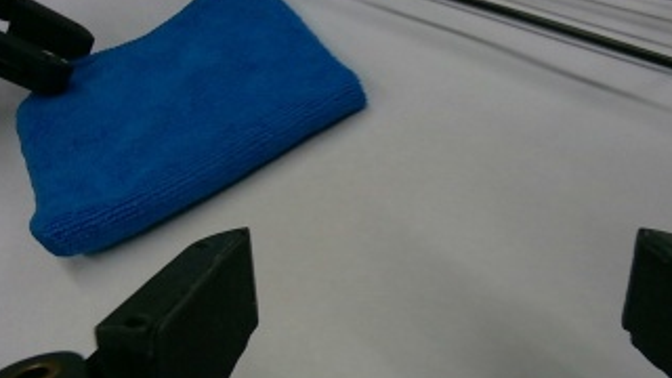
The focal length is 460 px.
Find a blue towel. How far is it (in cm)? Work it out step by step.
Position in the image: (190, 103)
Opposite edges: (33, 189), (308, 29)
Size in the image = sqrt((308 - 33)^2 + (189 - 29)^2) = 318 px
Physical size: about 15.8 cm
Distance from the camera = focal length * physical size / size in the image = 460 * 15.8 / 318 = 22.9 cm
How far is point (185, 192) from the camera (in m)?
0.204
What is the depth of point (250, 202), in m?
0.206
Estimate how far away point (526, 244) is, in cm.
16.9
